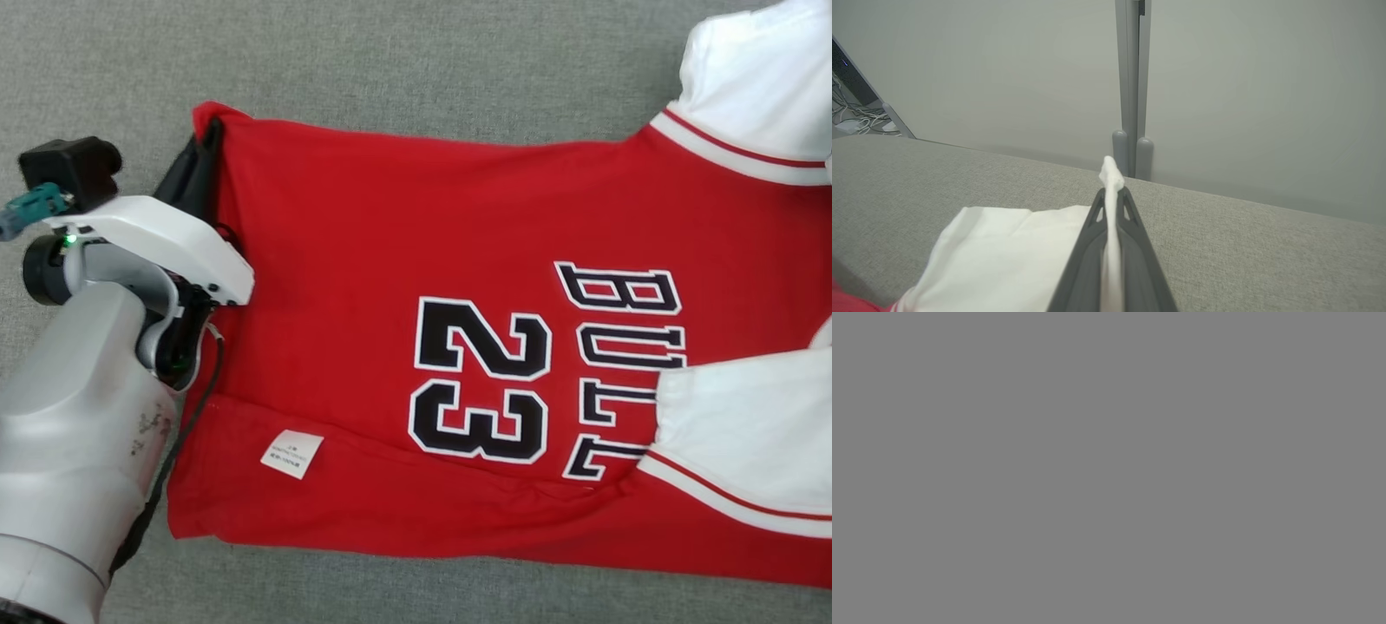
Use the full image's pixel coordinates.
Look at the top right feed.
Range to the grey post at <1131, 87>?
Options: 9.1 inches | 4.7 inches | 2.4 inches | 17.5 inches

17.5 inches

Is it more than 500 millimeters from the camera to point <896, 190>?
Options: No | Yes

No

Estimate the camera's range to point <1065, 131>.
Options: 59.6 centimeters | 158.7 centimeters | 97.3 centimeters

59.6 centimeters

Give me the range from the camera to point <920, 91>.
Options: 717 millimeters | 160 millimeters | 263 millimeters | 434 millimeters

717 millimeters

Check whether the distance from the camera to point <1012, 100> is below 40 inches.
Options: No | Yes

Yes

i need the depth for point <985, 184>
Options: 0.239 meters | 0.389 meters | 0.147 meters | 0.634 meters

0.239 meters

